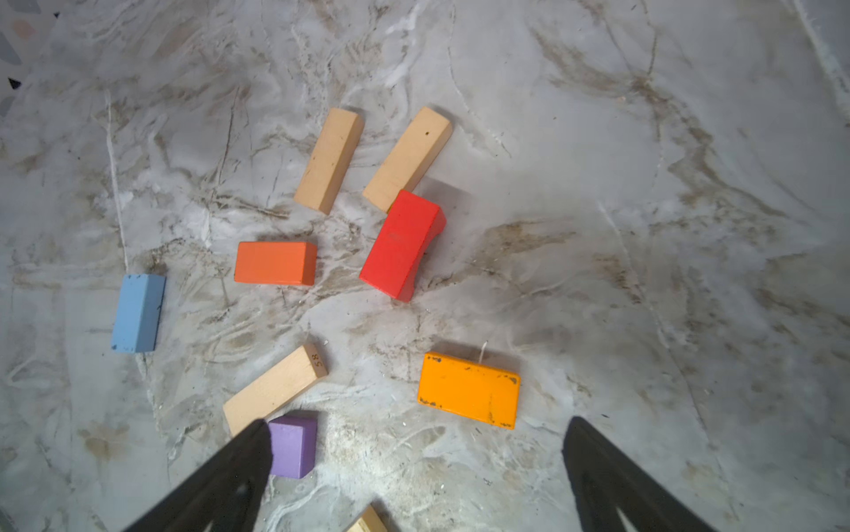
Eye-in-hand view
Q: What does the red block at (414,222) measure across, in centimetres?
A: 3.1 cm
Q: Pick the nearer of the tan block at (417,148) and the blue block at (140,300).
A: the tan block
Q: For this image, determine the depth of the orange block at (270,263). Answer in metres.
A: 0.222 m
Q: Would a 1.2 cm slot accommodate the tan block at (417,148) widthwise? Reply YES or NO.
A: NO
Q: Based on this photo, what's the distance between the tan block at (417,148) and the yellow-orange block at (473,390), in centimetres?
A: 15.3 cm
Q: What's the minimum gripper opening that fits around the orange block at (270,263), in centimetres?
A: 3.0 cm
